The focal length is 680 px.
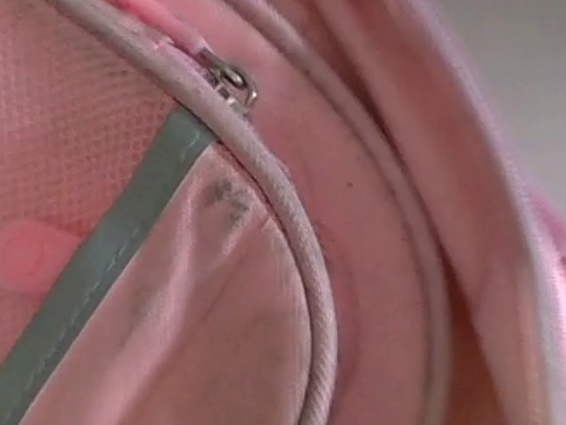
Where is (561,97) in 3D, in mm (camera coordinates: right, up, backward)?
(85, 35, -207)

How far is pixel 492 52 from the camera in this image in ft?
0.696

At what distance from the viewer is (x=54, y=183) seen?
0.133 metres

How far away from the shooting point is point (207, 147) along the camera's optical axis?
0.125m

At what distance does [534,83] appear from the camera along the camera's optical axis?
20.9 cm

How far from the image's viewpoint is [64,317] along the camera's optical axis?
0.427 ft

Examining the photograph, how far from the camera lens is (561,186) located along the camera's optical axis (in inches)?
8.00

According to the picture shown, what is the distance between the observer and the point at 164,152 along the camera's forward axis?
12.7 centimetres

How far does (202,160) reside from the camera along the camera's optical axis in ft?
0.411

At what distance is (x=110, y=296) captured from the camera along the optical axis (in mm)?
129

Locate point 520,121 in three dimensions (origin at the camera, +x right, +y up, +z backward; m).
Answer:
(0.073, 0.028, -0.208)

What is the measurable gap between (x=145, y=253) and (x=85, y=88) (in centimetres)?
3.4

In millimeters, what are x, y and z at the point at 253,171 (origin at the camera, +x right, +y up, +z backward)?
(-5, 7, -122)
